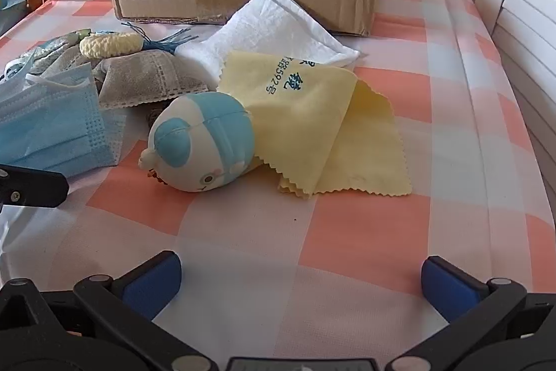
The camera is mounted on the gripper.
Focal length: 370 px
Would the blue face mask be left of centre in a horizontally flipped copy of this image?
Answer: No.
Seen from the reverse side of a transparent slide of this photo, which side of the round blue-and-white plush toy is the blue face mask on: right or left?
Answer: Right.
